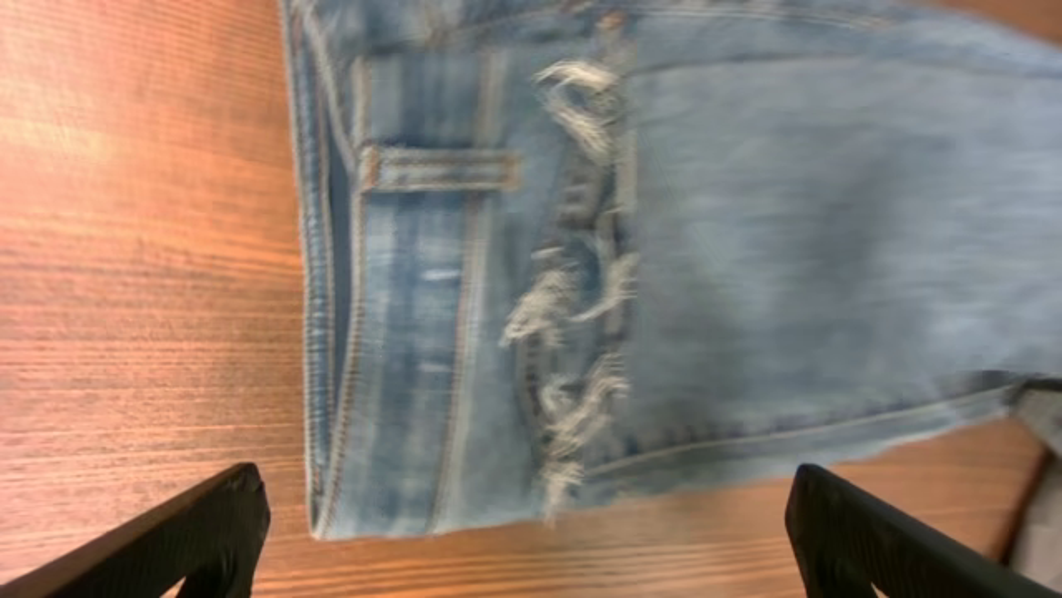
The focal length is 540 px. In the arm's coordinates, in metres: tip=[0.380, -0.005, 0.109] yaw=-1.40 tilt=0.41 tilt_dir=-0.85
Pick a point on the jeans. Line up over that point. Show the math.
Jeans: at (684, 213)
Where the gripper would land: (425, 323)
Offset right in the image: about 0.115 m
Offset up in the image: about 0.036 m
Image right, in the arm's axes = (cos(yaw), sin(yaw)) = (cos(-1.40), sin(-1.40)) = (0.170, -0.985)
Image up, in the arm's axes = (-sin(yaw), cos(yaw)) = (0.985, 0.170)
Move = offset right * image right + offset up * image up = 0.115 * (0.170, -0.985) + 0.036 * (0.985, 0.170) = (0.055, -0.107) m
Goal = tip + move = (0.380, -0.005) + (0.055, -0.107) = (0.435, -0.112) m
Length of the move = sqrt(0.055^2 + (-0.107)^2) = 0.120 m
Lined up before moving (within 0.02 m)? 0.120 >= 0.02, so no
